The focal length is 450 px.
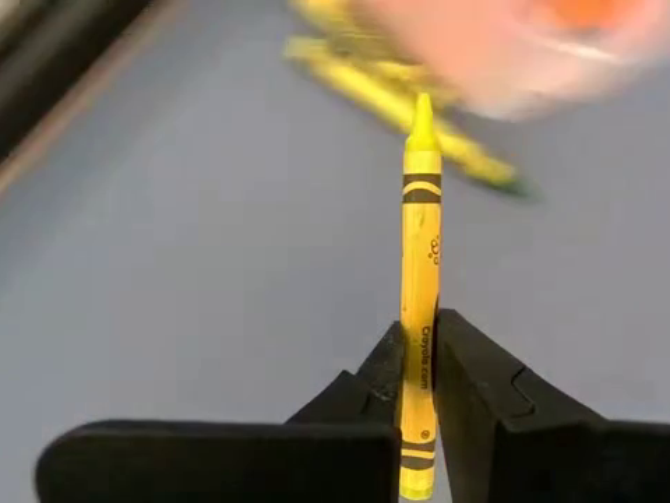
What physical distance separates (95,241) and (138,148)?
33 millimetres

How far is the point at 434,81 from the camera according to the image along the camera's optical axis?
0.150 meters

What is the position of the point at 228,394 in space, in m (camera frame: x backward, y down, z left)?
(-0.150, 0.047, 0.035)

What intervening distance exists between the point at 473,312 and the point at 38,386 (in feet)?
0.477

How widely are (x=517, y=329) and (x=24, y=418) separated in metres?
0.165

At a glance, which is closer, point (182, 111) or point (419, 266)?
point (419, 266)

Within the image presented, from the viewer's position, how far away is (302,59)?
152mm

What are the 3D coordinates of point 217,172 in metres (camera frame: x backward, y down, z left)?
(-0.151, -0.026, 0.039)

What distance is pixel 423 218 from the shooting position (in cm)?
9.9

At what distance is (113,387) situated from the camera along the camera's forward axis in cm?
15.1

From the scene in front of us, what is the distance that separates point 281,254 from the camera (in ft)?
0.494

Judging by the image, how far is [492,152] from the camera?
150mm

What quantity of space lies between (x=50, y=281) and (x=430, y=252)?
4.96 inches

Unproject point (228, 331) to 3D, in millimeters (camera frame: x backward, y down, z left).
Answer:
(-150, 26, 35)

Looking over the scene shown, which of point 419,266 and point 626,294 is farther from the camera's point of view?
point 626,294

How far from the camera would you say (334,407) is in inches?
2.43

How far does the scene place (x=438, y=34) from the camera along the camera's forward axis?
15.0cm

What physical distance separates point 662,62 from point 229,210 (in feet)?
0.515

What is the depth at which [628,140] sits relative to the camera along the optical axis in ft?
0.490

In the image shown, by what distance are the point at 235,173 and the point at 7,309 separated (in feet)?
0.283
